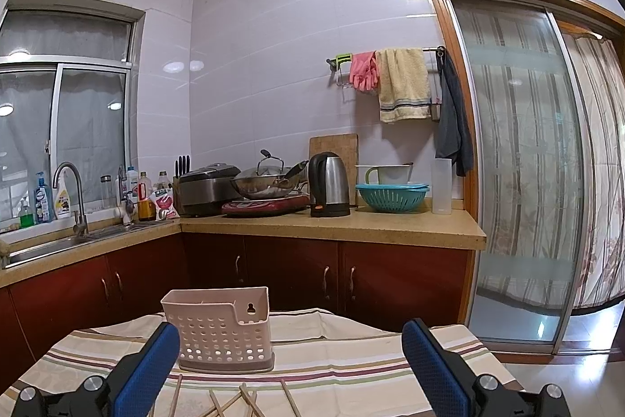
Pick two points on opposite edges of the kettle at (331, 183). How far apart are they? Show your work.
Real size ≈ 14.1 cm
Opposite edges: (309, 185), (348, 183)
Size in pixels = sqrt((348 - 309)^2 + (185 - 183)^2) = 39 px
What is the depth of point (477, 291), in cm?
126.1
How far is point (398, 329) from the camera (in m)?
0.748
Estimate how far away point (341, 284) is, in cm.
80.4
